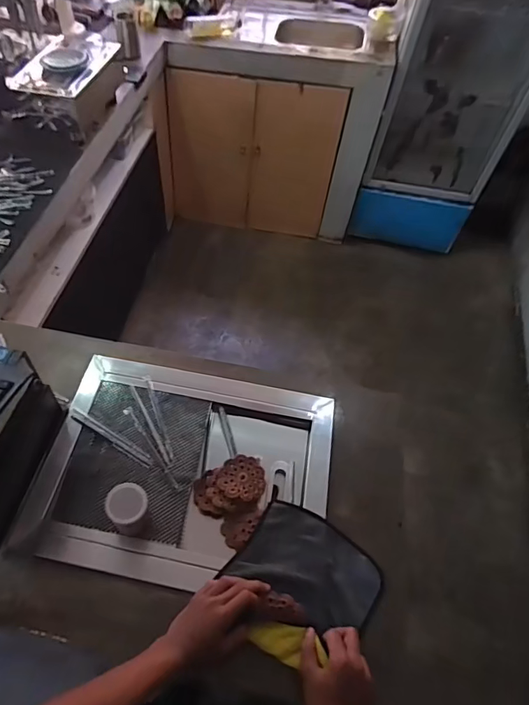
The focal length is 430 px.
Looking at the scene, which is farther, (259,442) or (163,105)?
(163,105)

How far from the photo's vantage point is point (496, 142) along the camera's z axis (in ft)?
7.99

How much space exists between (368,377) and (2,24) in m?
1.90

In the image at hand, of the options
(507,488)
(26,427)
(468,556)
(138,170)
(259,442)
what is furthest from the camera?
(138,170)

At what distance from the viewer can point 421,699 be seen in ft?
4.31

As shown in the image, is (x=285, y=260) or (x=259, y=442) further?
(x=285, y=260)

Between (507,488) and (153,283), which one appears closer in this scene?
(507,488)

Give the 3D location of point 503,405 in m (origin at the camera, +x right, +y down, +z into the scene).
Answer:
(1.075, 0.258, 2.080)

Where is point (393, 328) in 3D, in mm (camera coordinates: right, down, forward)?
(629, -99, 2274)

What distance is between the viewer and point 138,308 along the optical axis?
2.17 meters

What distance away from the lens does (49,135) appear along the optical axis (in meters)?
1.59

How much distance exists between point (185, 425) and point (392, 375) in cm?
151.6

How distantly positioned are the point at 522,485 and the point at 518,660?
2.201 feet

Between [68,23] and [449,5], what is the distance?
170.6 cm

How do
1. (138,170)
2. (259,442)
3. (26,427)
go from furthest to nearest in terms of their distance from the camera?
(138,170) → (259,442) → (26,427)

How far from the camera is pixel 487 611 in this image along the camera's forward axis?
1483mm

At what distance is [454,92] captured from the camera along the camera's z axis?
2.35m

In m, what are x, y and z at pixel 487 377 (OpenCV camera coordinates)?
(1.014, 0.133, 2.120)

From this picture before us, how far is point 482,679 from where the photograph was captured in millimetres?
1346

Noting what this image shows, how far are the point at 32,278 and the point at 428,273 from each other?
2027mm

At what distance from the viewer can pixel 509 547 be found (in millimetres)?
1660

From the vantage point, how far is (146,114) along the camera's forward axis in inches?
83.41

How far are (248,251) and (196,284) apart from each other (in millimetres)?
407
